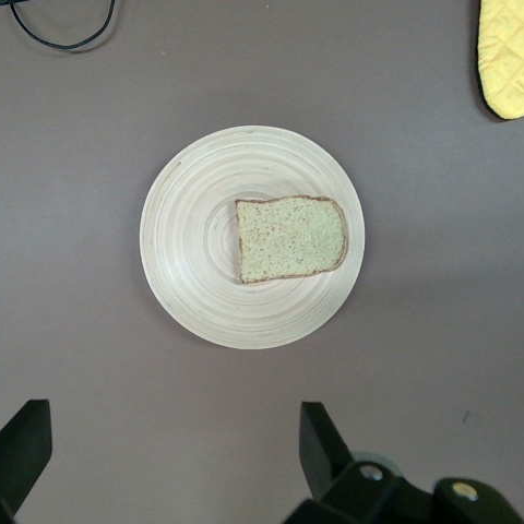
The left/right displacement of the bread relative to the tool tip is 13.1 cm to the right.
The gap between the jaw tips and the plate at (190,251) is about 44.3 cm.
In the tool frame, the bread's up/down displacement from the approach line is 6.9 cm up.
